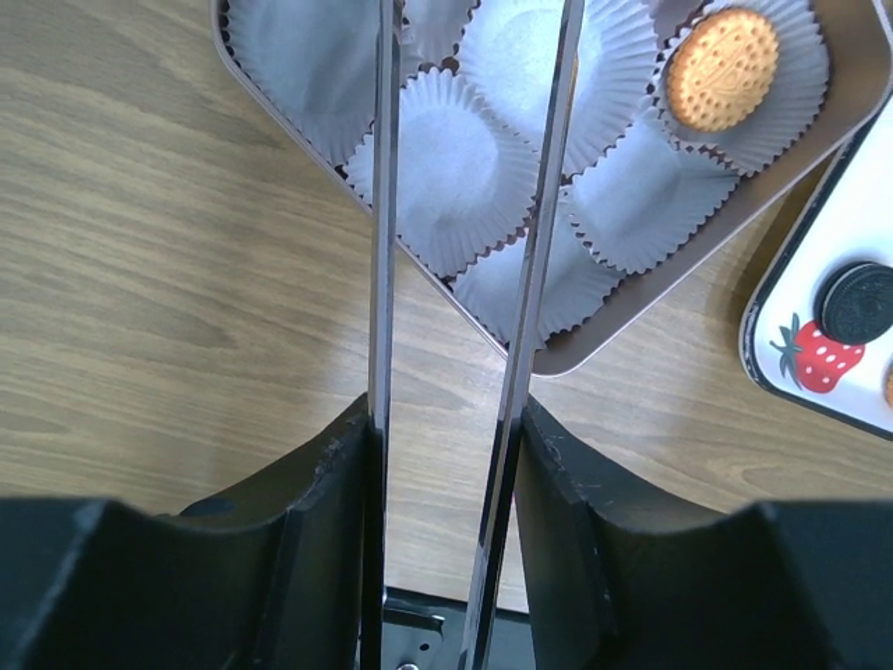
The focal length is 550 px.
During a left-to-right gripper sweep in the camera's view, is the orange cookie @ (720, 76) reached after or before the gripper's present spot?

after

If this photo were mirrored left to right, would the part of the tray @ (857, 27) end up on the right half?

no

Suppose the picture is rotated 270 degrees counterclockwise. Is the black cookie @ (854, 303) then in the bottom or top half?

bottom

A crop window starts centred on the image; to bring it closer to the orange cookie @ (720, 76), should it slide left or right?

right

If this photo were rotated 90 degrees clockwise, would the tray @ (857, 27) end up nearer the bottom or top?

bottom

